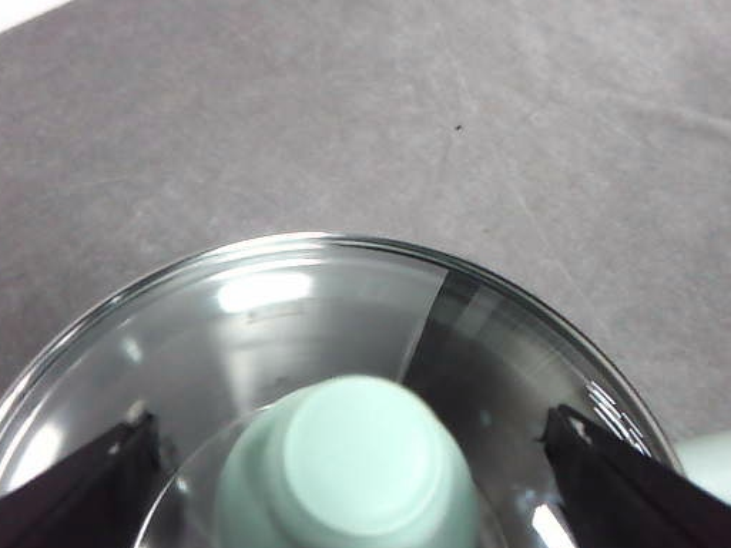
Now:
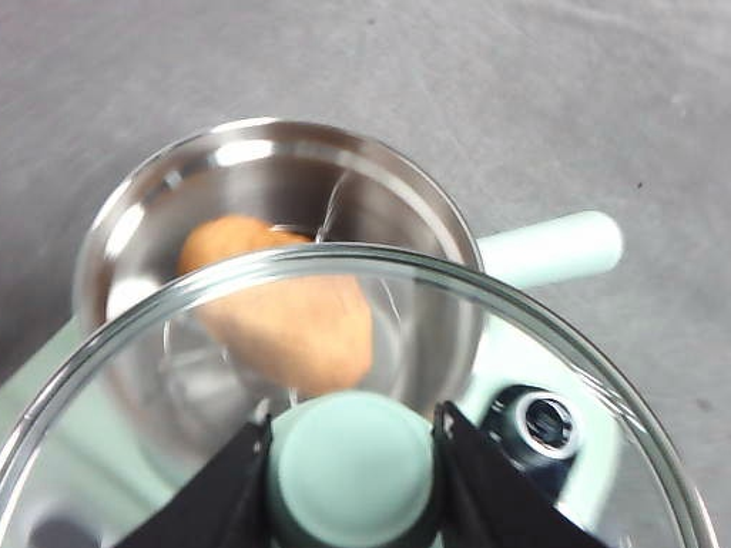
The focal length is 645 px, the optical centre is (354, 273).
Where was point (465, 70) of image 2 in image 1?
[575, 186]
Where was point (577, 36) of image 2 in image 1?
[714, 150]
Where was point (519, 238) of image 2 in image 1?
[723, 454]
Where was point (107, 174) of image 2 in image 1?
hidden
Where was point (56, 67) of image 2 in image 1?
[82, 167]
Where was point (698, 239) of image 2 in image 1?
out of view
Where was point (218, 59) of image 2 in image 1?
[274, 163]
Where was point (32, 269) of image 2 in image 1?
hidden
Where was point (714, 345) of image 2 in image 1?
out of view
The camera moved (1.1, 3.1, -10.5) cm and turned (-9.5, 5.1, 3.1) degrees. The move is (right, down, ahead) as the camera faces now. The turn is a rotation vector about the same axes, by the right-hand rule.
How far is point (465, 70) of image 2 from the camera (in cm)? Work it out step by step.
Match in image 1: (575, 186)
Lens distortion: small
With the camera's turn undone = (575, 186) rotated by (9.5, -5.1, -3.1) degrees = (512, 67)
Shift in x = 512 - 465 = 47 px
Pixels from centre = 512 - 354 = 158 px
Depth = (focal length * move right - pixels from centre * move ahead) / shift = (645 * 1.1 - 158 * (-10.5)) / 47 = (709.5 - (-1659)) / 47 = 2368.5 / 47 = 50.4 cm
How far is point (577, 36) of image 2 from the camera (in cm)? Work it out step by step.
Match in image 1: (714, 150)
Lens distortion: small
With the camera's turn undone = (714, 150) rotated by (9.5, -5.1, -3.1) degrees = (647, 24)
Shift in x = 647 - 577 = 70 px
Pixels from centre = 647 - 354 = 293 px
Depth = (focal length * move right - pixels from centre * move ahead) / shift = (645 * 1.1 - 293 * (-10.5)) / 70 = (709.5 - (-3076.5)) / 70 = 3786 / 70 = 54.1 cm
